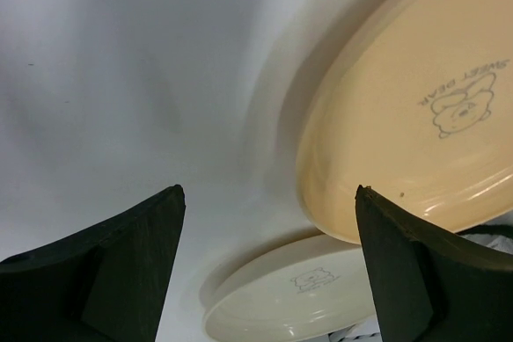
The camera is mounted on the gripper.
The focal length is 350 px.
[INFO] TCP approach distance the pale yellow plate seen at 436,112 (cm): 4.9
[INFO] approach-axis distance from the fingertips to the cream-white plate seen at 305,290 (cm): 2.5
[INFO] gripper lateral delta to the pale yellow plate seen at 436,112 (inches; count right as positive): 3.4
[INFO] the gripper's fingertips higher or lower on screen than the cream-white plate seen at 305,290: higher
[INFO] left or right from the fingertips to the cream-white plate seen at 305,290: right
